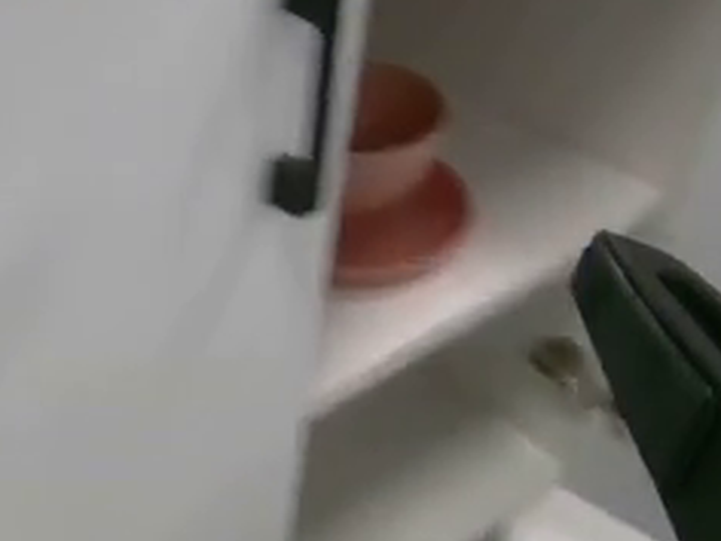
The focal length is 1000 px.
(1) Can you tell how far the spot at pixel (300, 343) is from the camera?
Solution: About 47.2 cm.
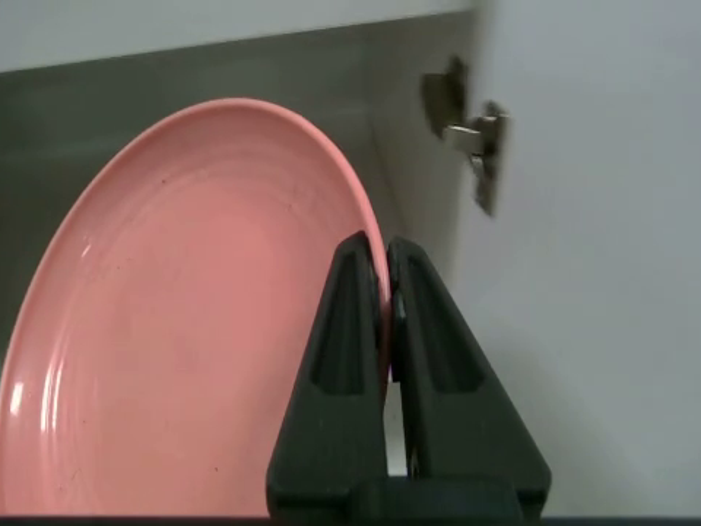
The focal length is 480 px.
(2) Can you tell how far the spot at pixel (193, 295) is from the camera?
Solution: About 16.2 cm.
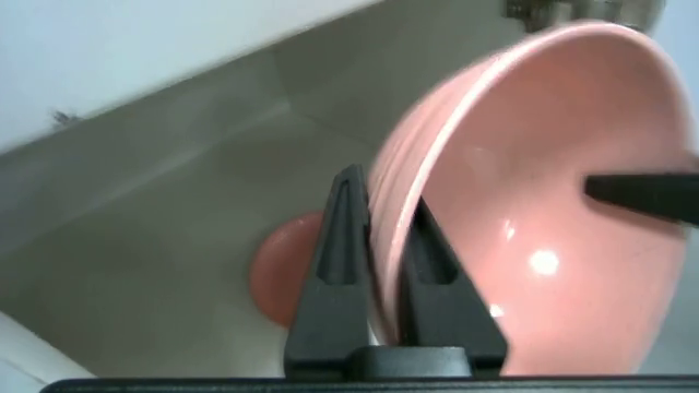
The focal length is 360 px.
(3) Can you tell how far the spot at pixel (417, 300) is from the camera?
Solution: About 7.1 cm.
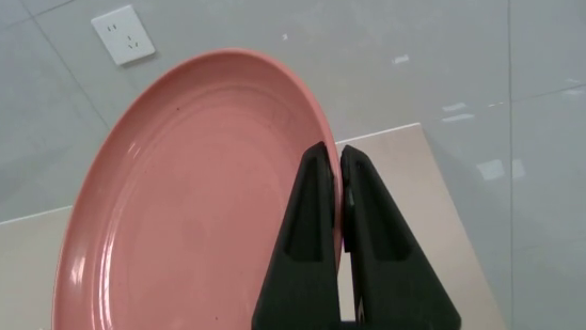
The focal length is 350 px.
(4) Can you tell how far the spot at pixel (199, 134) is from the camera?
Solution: About 17.1 cm.
